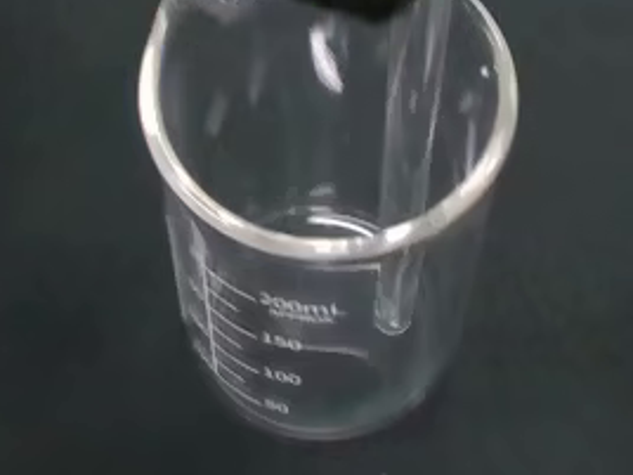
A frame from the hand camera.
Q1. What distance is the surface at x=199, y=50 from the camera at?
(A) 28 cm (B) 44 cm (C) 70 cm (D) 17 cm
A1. A

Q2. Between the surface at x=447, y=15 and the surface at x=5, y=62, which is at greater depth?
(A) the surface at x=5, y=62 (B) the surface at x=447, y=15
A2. A

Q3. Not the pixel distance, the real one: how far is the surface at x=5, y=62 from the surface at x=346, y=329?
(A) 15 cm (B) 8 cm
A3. A

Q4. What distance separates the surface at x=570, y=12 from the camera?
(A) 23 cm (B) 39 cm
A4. B

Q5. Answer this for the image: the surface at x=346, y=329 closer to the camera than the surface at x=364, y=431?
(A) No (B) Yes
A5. B

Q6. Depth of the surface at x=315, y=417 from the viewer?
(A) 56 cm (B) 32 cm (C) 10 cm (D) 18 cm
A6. B

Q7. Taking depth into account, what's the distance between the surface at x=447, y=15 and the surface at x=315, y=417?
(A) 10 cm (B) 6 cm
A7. A

